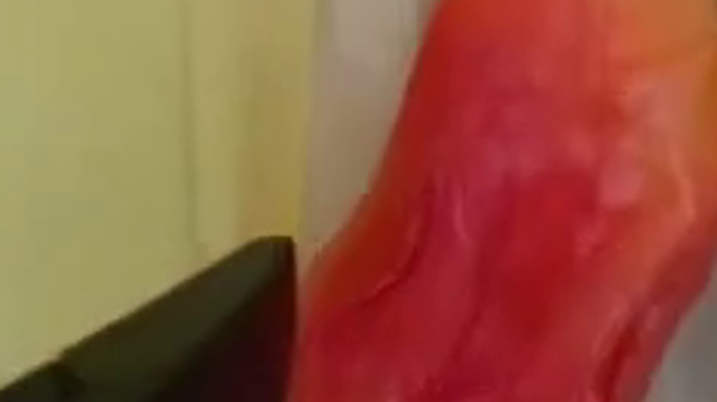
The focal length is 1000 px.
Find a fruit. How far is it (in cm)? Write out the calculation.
Position in the image: (510, 274)
Opposite edges: (366, 196), (676, 327)
Size in pixels = √((676 − 366)² + (327 − 196)²) = 337 px
True size ≈ 4.6 cm
Depth = focal length × true size ÷ size in pixels = 1000 × 4.6 ÷ 337 = 13.6 cm
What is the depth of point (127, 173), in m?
0.187
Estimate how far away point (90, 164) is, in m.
0.188
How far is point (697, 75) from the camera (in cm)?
13.2
